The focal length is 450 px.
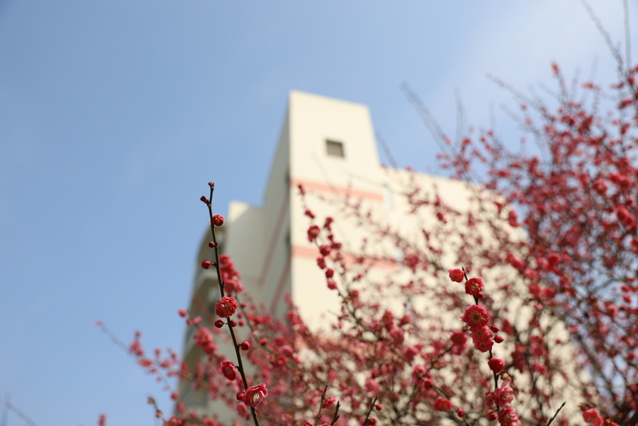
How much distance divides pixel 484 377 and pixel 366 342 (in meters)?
2.09

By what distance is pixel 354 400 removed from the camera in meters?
3.85

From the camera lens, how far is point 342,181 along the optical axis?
1262 cm

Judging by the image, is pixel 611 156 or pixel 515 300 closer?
pixel 611 156

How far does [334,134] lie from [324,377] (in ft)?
31.8

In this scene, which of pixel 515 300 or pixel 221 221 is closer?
pixel 221 221

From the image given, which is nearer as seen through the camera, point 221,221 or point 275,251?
point 221,221

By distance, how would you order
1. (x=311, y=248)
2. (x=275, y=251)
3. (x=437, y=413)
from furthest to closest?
(x=275, y=251), (x=311, y=248), (x=437, y=413)

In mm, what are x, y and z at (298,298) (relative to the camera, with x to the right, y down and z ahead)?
(-470, 1936, 10141)

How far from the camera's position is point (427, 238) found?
15.5ft

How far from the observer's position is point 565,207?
7.12 m

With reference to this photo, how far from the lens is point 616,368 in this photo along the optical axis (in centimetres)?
384

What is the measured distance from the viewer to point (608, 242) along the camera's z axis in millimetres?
6418

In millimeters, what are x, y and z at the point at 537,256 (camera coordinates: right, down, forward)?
(2541, 510, 5199)

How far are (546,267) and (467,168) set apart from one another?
162 inches

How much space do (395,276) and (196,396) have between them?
8.39 metres

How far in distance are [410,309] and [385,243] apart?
3172 mm

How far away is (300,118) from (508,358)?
9.94 m

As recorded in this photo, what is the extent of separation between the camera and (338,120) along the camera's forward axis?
47.8 ft

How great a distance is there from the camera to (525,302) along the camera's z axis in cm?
367

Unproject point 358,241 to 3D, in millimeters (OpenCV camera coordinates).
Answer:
(1036, 746, 11617)

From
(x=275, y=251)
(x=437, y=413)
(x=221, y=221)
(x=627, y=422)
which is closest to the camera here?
(x=221, y=221)

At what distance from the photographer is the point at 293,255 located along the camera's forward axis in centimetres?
1096
